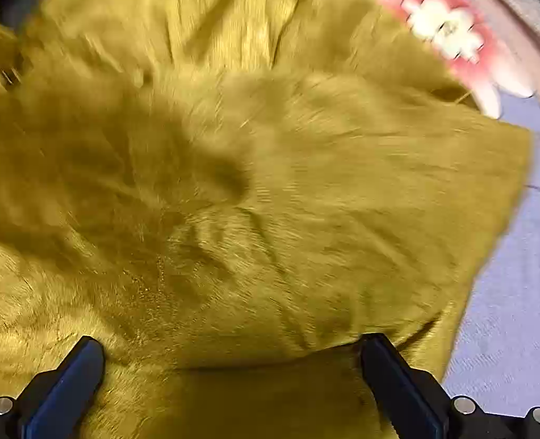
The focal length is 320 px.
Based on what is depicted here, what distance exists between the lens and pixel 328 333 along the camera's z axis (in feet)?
0.34

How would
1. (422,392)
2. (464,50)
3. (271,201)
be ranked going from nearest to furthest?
(422,392) < (271,201) < (464,50)

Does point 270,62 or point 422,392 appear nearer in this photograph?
point 422,392

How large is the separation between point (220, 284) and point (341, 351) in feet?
0.16

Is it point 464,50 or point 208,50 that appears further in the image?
point 464,50

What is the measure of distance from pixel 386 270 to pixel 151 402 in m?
0.09

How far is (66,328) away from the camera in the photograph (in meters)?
0.10

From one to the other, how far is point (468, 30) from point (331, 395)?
25.7 cm

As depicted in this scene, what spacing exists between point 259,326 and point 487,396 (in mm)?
142

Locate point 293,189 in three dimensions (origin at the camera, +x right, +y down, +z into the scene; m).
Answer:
(0.008, -0.010, 0.107)

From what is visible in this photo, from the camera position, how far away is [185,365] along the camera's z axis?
99 millimetres

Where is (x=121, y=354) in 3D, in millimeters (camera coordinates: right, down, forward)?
(-51, 47, 97)

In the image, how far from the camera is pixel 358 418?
0.10 metres

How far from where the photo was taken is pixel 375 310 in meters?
0.10

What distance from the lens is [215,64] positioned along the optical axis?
5.01 inches

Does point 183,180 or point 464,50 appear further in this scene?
point 464,50

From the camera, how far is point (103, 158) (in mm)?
108

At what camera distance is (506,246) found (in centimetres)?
14.8

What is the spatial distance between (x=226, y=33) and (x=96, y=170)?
0.08 metres

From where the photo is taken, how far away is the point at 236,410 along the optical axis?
9.6 centimetres

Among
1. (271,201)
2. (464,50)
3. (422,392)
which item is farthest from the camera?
(464,50)

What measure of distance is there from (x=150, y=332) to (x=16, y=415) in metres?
0.06

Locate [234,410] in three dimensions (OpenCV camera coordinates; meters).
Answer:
(-0.011, 0.065, 0.096)
